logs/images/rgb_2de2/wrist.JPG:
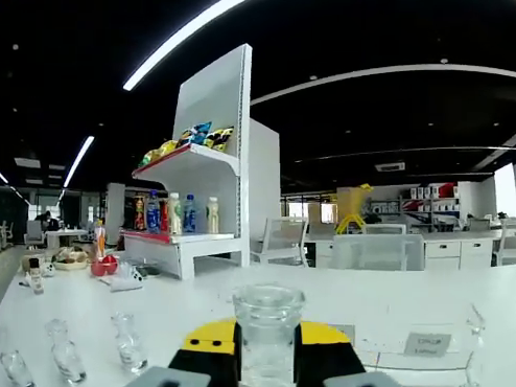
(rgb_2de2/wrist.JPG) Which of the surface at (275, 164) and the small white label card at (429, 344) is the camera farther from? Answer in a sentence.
Seen from the camera, of the surface at (275, 164) and the small white label card at (429, 344) the further one is the surface at (275, 164).

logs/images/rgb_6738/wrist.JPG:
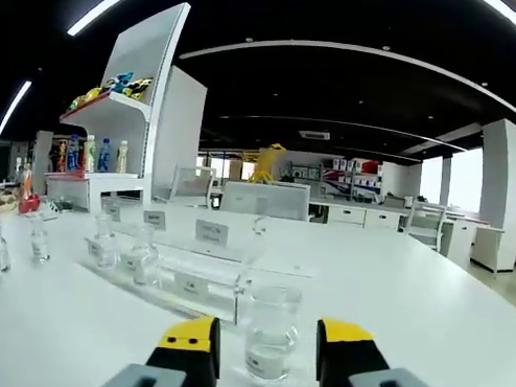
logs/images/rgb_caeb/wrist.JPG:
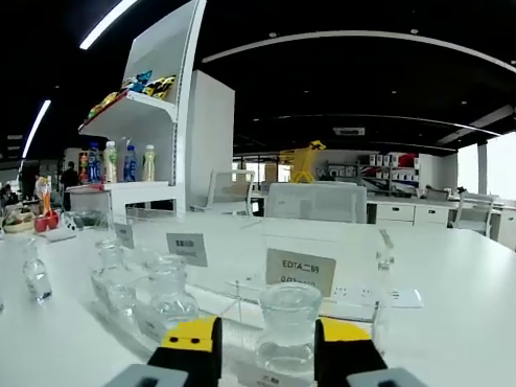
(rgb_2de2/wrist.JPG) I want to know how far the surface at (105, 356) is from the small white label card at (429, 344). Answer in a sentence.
Taking depth into account, the surface at (105, 356) and the small white label card at (429, 344) are 1.5ft apart.

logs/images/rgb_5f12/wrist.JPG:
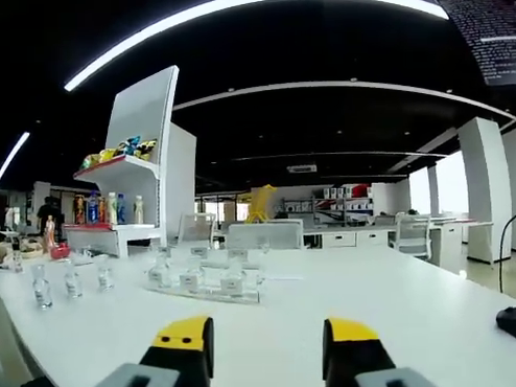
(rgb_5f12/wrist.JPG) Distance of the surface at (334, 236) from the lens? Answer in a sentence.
The distance from the camera to the surface at (334, 236) is 7.8ft.

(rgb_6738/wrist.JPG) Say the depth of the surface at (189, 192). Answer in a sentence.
The range from the camera to the surface at (189, 192) is 6.8ft.

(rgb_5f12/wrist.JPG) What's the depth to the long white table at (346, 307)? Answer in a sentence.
The photo places the long white table at (346, 307) at a depth of 1.2ft.

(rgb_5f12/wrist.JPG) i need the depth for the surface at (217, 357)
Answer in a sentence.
The distance between the camera and the surface at (217, 357) comes out to 0.7ft.

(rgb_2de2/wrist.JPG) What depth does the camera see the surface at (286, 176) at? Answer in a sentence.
The camera sees the surface at (286, 176) at a depth of 17.9ft.

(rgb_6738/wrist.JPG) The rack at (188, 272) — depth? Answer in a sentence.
Relative to the camera, the rack at (188, 272) sits at a depth of 0.9ft.

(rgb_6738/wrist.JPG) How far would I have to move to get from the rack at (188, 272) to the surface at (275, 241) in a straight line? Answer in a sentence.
The real-world distance between the rack at (188, 272) and the surface at (275, 241) is approximately 1.3ft.

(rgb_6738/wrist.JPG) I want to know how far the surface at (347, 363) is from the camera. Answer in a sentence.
The camera sees the surface at (347, 363) at a depth of 0.2ft.

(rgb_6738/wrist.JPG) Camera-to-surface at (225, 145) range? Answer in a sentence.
Relative to the camera, the surface at (225, 145) sits at a depth of 18.6ft.

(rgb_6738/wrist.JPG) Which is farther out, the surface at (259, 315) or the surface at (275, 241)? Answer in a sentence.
Comparing the surface at (275, 241) and the surface at (259, 315), the more distant object is the surface at (275, 241).

